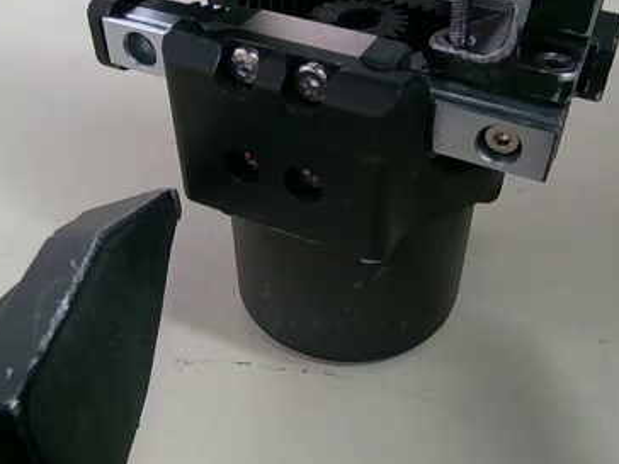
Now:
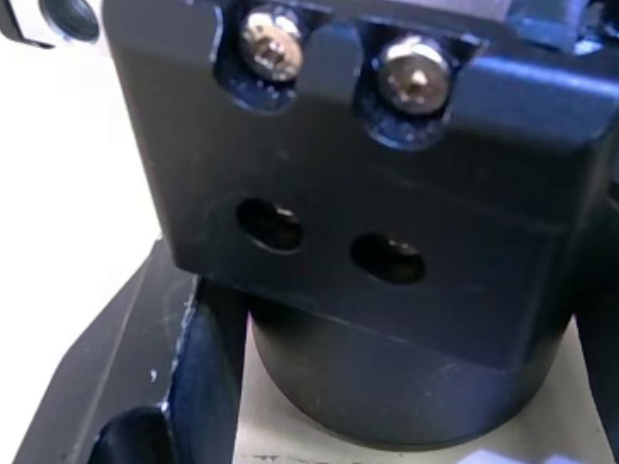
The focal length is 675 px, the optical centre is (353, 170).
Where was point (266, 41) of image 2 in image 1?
[242, 63]
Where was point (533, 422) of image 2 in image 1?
[433, 351]
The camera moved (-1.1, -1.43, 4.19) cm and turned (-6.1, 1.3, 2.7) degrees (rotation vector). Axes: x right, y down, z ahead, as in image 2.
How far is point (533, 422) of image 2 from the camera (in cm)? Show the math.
Same point in image 1: (433, 351)
Lens distortion: small
Without the rotation = (433, 351) rotated by (6.1, -1.3, -2.7) degrees = (422, 272)
Shift in y = 272 - 422 = -150 px
Pixels from centre = 272 - 170 = 102 px
Depth = (focal length * move down - pixels from centre * move ahead) / shift = (675 * (-1.43) - 102 * 4.19) / (-150) = (-965.25 - 427.38) / (-150) = -1392.63 / (-150) = 9.3 cm
